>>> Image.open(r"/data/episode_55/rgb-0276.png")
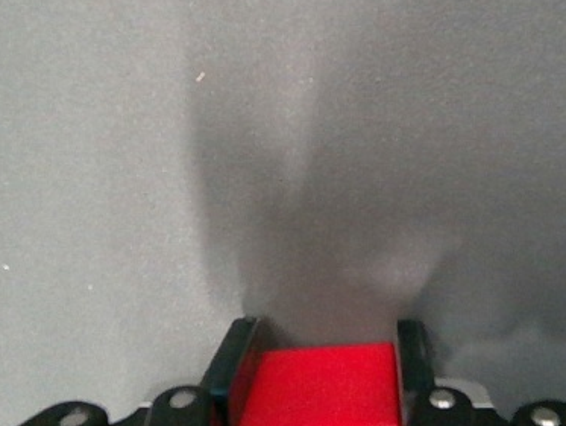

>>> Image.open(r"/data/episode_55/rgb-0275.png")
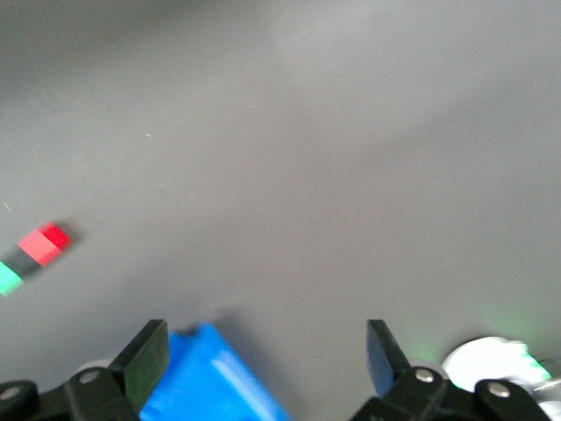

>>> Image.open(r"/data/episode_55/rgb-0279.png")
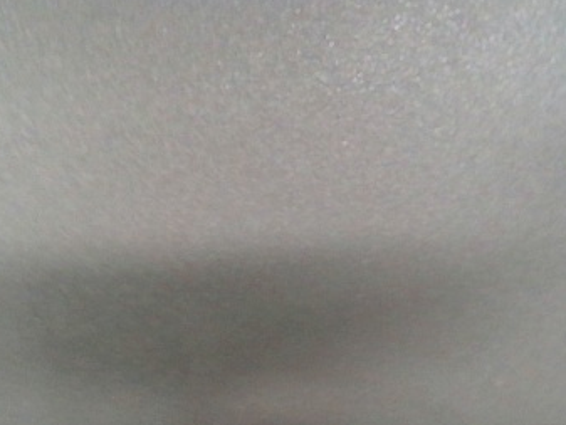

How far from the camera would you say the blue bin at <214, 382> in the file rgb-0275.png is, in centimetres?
53.9
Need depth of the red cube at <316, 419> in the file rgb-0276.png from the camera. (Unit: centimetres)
12.7
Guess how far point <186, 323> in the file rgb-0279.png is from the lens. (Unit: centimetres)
15.1
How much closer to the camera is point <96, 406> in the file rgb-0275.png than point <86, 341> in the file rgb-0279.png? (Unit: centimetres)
6.7
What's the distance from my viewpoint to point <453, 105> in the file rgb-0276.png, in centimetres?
13.1
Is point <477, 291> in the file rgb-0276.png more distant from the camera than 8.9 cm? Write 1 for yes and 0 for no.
1
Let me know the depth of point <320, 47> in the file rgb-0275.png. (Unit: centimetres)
46.5
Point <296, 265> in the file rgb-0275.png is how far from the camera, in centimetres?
56.3
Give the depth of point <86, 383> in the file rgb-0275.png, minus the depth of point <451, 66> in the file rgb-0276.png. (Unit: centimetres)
-2.7
